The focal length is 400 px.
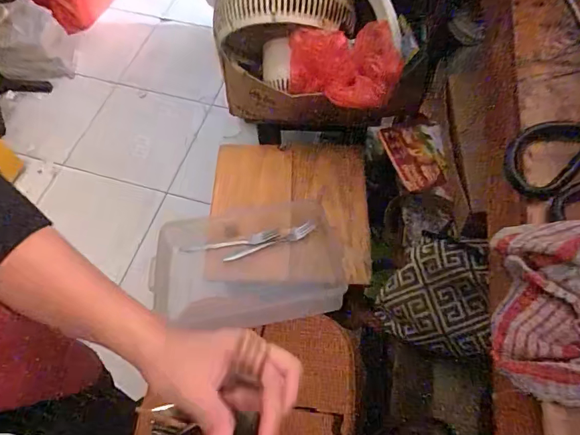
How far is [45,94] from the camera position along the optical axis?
1526mm

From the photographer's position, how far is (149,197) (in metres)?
1.369

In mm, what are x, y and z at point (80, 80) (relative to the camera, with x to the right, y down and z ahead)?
(-803, -524, 1534)

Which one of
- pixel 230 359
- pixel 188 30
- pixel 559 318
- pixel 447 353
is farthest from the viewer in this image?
pixel 188 30

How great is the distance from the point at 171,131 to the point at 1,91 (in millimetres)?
619

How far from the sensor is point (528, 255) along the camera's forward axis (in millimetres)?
244

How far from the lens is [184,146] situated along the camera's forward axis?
1611 millimetres

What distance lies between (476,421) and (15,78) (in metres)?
1.765

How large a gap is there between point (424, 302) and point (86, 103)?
58.91 inches

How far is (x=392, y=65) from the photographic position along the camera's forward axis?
0.625 m

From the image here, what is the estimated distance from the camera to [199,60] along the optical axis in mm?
1544

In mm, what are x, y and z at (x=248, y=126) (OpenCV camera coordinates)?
(-157, -346, 1529)

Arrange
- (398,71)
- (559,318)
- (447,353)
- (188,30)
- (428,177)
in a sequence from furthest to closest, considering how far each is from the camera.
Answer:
(188,30)
(428,177)
(398,71)
(447,353)
(559,318)

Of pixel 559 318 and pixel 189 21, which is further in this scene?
pixel 189 21

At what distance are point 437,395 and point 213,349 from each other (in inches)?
16.03

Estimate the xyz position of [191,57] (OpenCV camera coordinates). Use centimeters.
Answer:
(-38.0, -61.9, 155.6)

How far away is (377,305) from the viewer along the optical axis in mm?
636

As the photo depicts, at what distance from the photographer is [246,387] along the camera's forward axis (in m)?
0.293

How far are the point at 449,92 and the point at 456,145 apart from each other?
104 mm

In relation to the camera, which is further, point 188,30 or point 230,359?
point 188,30

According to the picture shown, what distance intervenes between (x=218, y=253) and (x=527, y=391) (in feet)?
1.751

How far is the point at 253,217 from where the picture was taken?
0.700 metres

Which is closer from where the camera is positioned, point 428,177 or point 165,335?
point 165,335
